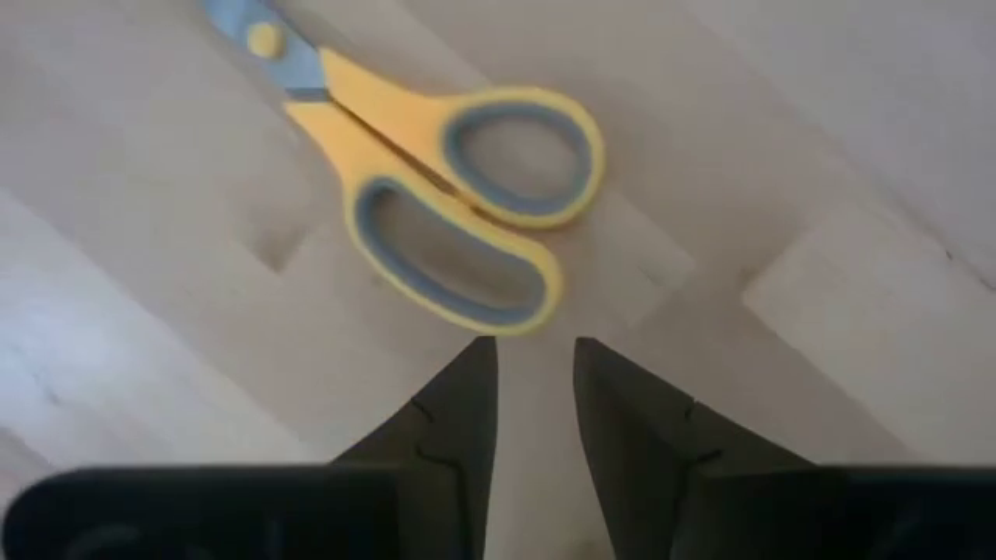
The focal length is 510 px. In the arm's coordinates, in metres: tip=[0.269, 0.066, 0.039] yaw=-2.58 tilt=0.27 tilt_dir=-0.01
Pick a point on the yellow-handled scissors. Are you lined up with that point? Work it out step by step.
Yellow-handled scissors: at (344, 101)
Where the gripper would land: (567, 304)
Error right in the picture ~ -0.069 m
Error up in the picture ~ 0.062 m
Picture right, in the arm's axes = (cos(yaw), sin(yaw)) = (cos(-2.58), sin(-2.58)) = (-0.846, -0.533)
Picture up, in the arm's axes = (-sin(yaw), cos(yaw)) = (0.533, -0.846)
Move = error right * picture right + error up * picture up = -0.069 * (-0.846, -0.533) + 0.062 * (0.533, -0.846) = (0.091, -0.016) m
Target = tip + move = (0.269, 0.066) + (0.091, -0.016) = (0.360, 0.050) m
Distance to move = sqrt(0.091**2 + (-0.016)**2) = 0.092 m
Lined up (within 0.02 m)? 0.092 >= 0.02, so no
